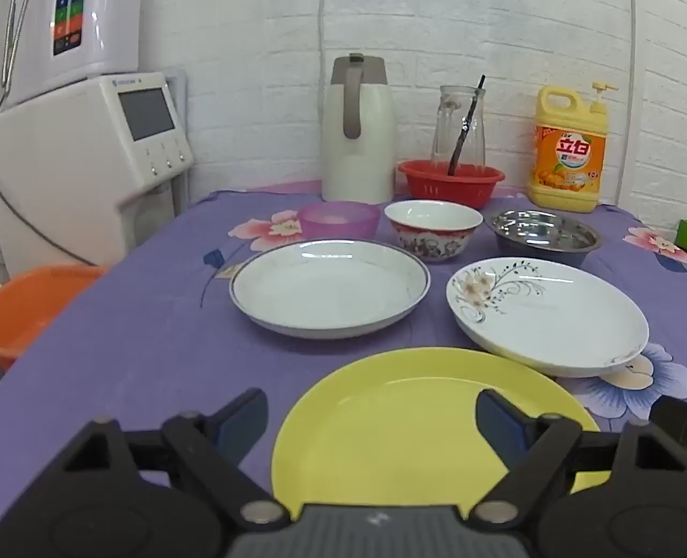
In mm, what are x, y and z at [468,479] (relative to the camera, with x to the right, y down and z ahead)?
(65, 108, 188)

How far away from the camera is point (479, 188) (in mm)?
602

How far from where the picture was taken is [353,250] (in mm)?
422

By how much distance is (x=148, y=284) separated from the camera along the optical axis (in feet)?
1.347

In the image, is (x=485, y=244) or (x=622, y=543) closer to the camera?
(x=622, y=543)

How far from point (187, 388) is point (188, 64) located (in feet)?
2.375

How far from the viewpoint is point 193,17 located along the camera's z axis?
0.663 m

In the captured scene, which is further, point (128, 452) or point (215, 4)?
point (215, 4)

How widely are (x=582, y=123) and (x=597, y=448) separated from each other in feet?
2.334

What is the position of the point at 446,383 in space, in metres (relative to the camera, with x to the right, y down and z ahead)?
(0.068, 0.070, 0.256)

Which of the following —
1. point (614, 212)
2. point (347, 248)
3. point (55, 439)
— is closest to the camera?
point (55, 439)

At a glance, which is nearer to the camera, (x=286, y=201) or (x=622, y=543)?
(x=622, y=543)

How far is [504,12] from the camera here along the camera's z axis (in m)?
0.615

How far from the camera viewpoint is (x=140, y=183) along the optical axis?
592 millimetres

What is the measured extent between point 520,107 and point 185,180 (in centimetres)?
71.6

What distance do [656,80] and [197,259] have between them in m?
0.979

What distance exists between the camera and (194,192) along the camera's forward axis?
0.829 m

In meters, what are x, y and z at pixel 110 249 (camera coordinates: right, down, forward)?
(-0.428, -0.058, 0.642)

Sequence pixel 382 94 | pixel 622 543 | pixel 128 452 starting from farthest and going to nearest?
pixel 382 94
pixel 128 452
pixel 622 543

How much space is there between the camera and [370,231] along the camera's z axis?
461 mm

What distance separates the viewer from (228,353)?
300mm

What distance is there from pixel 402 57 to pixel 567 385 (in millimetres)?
669

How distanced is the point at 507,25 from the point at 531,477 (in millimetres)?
830
